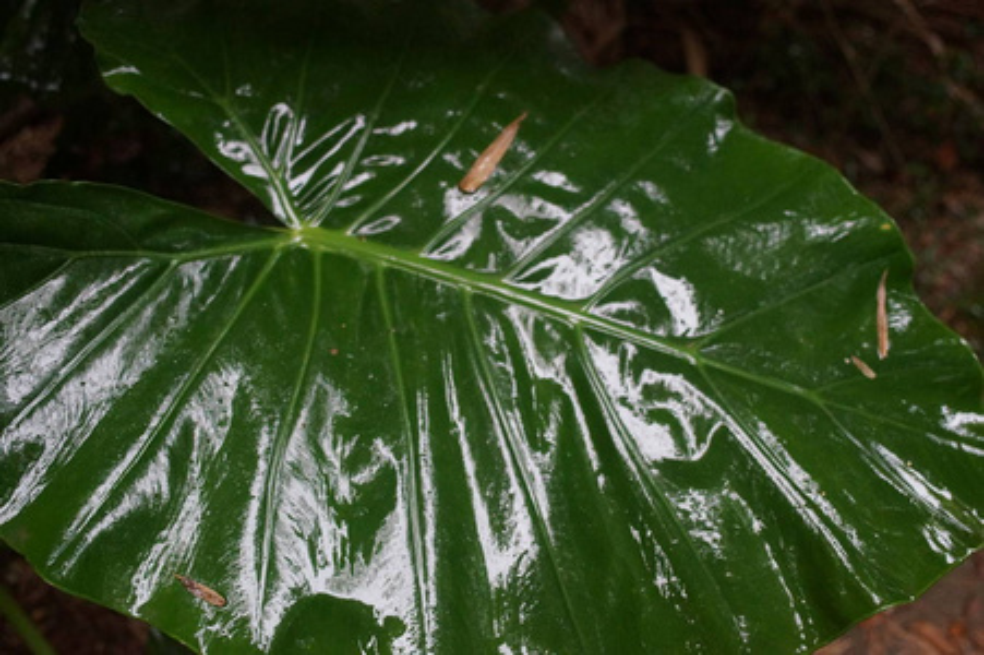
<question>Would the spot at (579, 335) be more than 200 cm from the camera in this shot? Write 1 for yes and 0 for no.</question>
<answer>0</answer>
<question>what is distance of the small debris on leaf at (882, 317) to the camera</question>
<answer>77.5 cm</answer>
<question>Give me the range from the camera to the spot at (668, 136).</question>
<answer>81.8 cm</answer>
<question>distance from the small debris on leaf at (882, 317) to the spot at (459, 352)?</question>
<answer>25.3 cm</answer>
